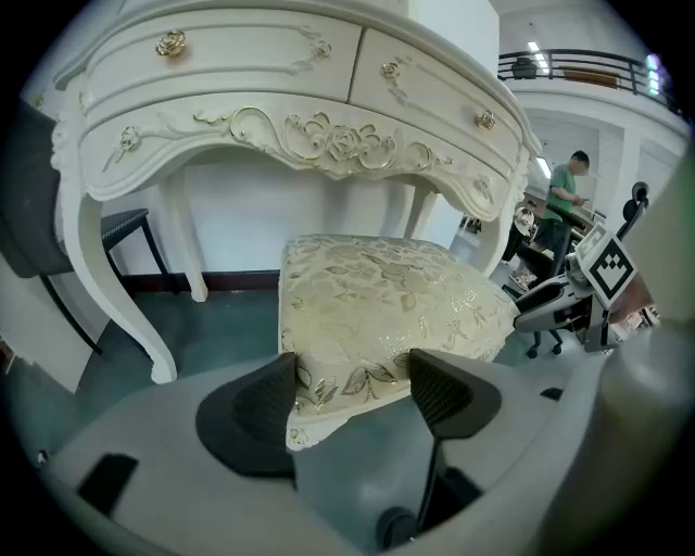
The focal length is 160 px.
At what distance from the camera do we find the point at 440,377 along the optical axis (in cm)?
6.2

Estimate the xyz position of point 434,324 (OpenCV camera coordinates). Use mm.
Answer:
(64, 37, 113)

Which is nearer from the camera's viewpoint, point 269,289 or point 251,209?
point 251,209

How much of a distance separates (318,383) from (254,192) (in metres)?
0.62

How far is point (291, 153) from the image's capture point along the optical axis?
0.480 ft

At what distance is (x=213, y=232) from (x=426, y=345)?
28.70 inches

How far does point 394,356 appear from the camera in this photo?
3.77 inches

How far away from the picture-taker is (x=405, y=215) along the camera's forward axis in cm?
75.0

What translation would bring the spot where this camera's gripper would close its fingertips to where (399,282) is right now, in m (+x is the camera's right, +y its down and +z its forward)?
(0.033, -0.047, 0.026)

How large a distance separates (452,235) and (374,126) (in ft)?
3.24

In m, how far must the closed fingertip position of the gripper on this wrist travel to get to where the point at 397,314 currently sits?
0.04

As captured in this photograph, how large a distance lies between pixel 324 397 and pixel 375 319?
0.195 feet

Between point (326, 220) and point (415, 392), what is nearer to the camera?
point (415, 392)

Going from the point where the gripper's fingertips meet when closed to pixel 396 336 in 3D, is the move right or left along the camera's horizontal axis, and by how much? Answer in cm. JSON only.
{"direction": "right", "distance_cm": 2.3}

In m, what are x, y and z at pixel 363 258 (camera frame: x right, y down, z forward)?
(0.012, -0.015, 0.152)

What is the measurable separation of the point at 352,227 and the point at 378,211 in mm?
138

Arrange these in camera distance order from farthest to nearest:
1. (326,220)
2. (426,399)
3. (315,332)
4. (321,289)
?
(326,220) > (321,289) > (315,332) > (426,399)

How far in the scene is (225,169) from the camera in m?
0.40

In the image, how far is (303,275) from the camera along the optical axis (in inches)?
4.93

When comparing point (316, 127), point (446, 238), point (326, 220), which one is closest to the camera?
point (316, 127)

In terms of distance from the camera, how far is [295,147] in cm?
14.4

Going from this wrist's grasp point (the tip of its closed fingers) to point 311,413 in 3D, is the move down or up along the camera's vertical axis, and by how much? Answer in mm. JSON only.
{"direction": "down", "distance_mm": 31}

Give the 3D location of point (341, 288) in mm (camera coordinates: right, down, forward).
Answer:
(-7, 10, 122)

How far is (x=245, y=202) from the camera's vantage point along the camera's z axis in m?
0.49

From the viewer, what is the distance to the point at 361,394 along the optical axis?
8.7 cm

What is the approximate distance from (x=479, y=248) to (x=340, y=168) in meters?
0.44

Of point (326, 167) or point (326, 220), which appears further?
point (326, 220)
